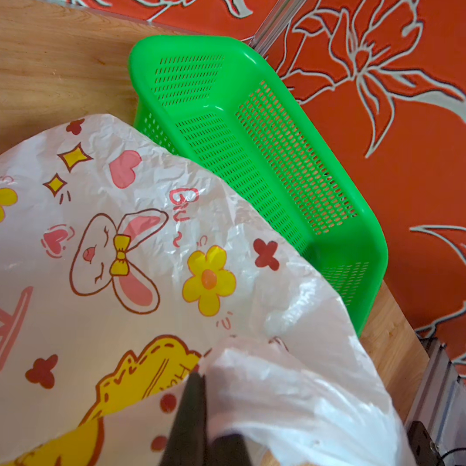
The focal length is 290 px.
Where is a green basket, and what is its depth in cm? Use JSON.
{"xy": [218, 109], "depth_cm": 49.1}
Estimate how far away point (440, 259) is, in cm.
56.2
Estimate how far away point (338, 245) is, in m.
0.465
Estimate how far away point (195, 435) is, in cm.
6.8
